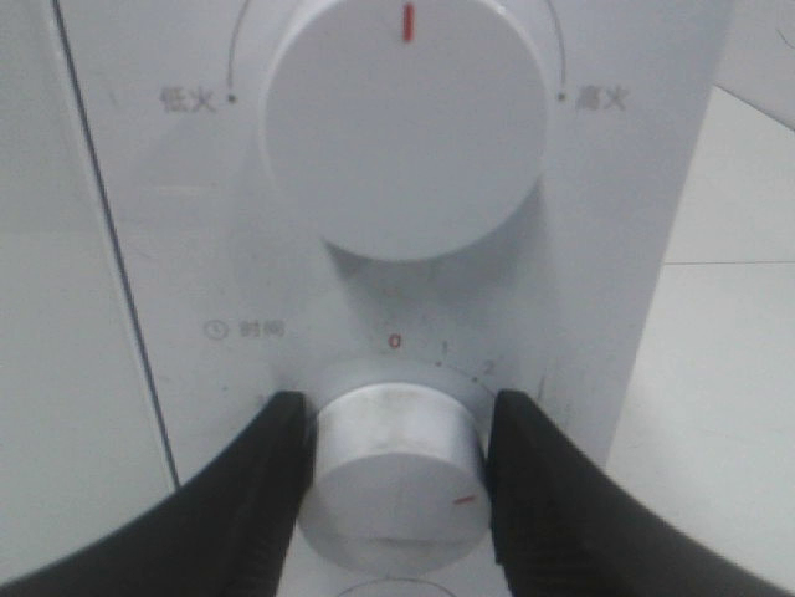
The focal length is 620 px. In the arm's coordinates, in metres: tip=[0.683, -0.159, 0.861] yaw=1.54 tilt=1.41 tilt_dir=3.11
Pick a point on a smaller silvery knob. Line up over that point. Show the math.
Smaller silvery knob: at (395, 490)
Spot straight below the gripper: (398, 438)
Gap right in the image ≈ -0.001 m
Gap up in the image ≈ -0.012 m
Image right, in the arm's axes = (cos(yaw), sin(yaw)) = (cos(1.54), sin(1.54)) = (0.031, 1.000)
Image up, in the arm's axes = (-sin(yaw), cos(yaw)) = (-1.000, 0.031)
Move = gap right × image right + gap up × image up = -0.001 × (0.031, 1.000) + (-0.012) × (-1.000, 0.031) = (0.012, -0.001) m
Target = tip + move = (0.683, -0.159) + (0.012, -0.001) = (0.695, -0.160) m
Length of the move = √(0.012² + (-0.001)²) = 0.012 m
Lined up already (within 0.02 m)? 0.012 < 0.02, so yes
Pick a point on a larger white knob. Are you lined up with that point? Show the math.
Larger white knob: at (404, 123)
Spot straight below the gripper: (398, 438)
Gap right in the image ≈ 0.000 m
Gap up in the image ≈ -0.013 m (measured parallel to the ground, though from here the point appears above the landing spot)
Image right, in the arm's axes = (cos(yaw), sin(yaw)) = (cos(1.54), sin(1.54)) = (0.031, 1.000)
Image up, in the arm's axes = (-sin(yaw), cos(yaw)) = (-1.000, 0.031)
Move = gap right × image right + gap up × image up = 0.000 × (0.031, 1.000) + (-0.013) × (-1.000, 0.031) = (0.013, 0.000) m
Target = tip + move = (0.683, -0.159) + (0.013, 0.000) = (0.696, -0.159) m
Length of the move = √(0.013² + 0.000²) = 0.013 m
Lined up (within 0.02 m)? 0.013 < 0.02, so yes
